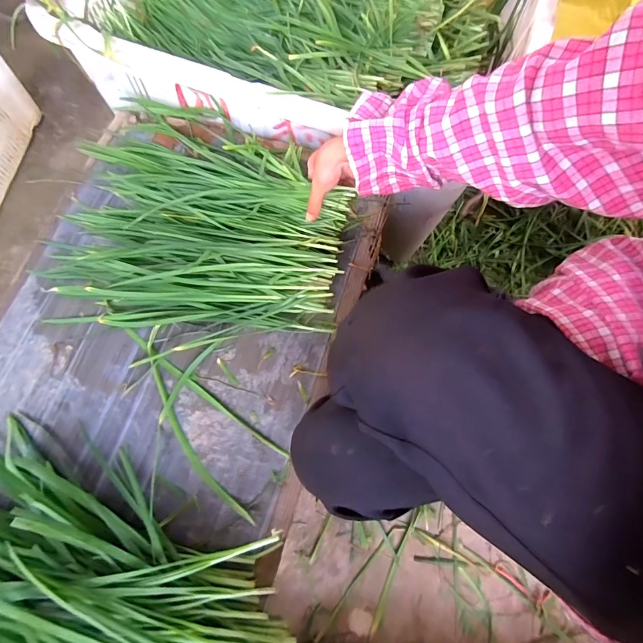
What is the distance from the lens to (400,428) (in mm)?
241

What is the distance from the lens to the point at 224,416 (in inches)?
16.11

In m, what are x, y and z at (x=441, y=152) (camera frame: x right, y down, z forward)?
(0.093, -0.132, 0.285)

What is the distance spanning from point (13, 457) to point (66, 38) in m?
0.523

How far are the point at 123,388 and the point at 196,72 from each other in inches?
15.84

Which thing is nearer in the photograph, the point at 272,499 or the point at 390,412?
the point at 390,412

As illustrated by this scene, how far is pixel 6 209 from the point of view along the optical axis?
80.4 cm

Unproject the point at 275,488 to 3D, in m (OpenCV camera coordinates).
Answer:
(-0.048, 0.174, 0.393)

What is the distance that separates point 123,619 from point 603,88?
50.4 centimetres

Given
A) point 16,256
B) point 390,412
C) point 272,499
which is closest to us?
point 390,412

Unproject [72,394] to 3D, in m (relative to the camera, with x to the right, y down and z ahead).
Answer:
(-0.284, 0.083, 0.418)

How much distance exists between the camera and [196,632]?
0.306m

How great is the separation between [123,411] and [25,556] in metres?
0.143

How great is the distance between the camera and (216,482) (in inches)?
15.44

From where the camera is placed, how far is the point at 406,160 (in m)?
0.307

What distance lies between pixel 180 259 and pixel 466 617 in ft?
2.280

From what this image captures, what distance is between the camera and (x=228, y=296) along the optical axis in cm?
42.8

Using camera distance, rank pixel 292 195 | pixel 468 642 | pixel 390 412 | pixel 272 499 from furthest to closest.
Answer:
pixel 468 642, pixel 292 195, pixel 272 499, pixel 390 412

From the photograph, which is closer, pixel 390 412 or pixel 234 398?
pixel 390 412

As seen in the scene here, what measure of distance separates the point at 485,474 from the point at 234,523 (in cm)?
26.6

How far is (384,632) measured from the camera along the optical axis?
60.9cm

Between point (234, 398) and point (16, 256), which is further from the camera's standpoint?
point (16, 256)

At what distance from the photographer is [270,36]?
576 millimetres
